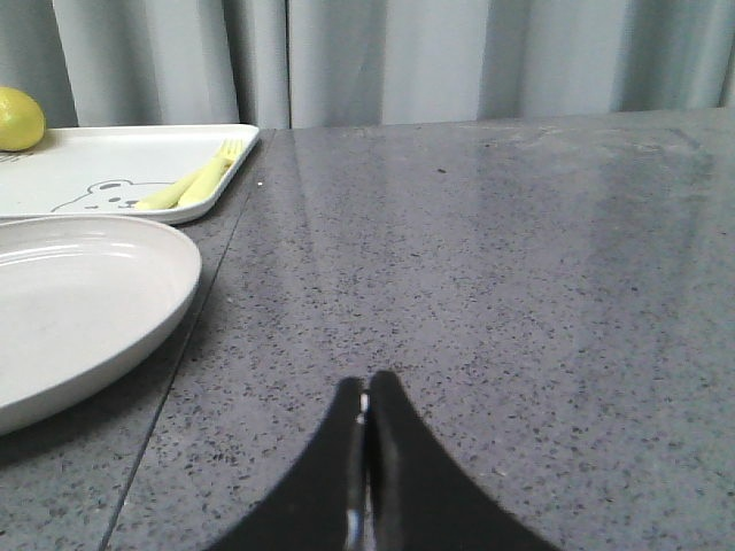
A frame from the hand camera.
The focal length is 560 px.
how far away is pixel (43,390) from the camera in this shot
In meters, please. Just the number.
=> 0.207
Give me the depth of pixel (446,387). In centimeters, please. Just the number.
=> 25.0
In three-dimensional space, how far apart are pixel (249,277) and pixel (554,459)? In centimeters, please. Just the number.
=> 20.5
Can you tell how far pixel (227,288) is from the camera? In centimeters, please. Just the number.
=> 33.4
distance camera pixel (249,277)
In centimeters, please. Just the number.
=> 34.7
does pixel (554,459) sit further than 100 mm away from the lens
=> Yep.
